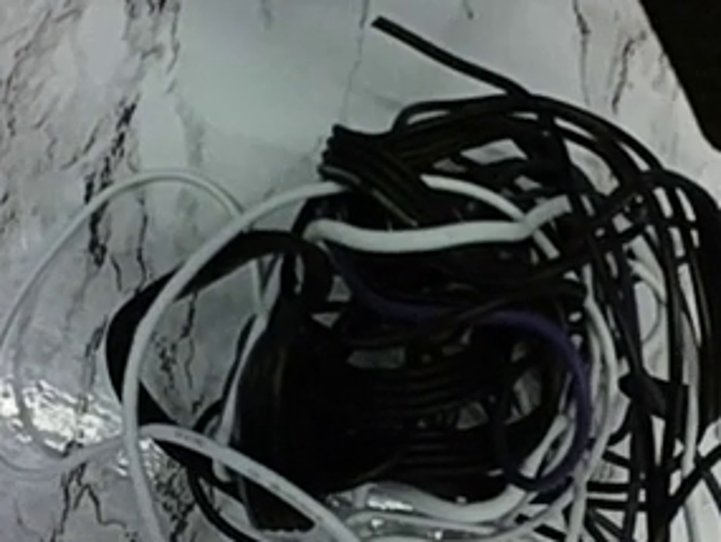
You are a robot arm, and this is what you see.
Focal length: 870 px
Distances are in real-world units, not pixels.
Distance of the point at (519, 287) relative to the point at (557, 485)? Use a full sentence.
distance from the point at (557, 485) to the point at (519, 287) is roughly 2.9 centimetres
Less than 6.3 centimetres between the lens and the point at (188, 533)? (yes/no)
No.
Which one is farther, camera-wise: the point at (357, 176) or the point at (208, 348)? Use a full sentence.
Of the point at (357, 176) and the point at (208, 348), the camera is farther from the point at (208, 348).
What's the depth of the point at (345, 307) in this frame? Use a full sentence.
From the viewpoint of this photo, the point at (345, 307) is 12.0 centimetres away.
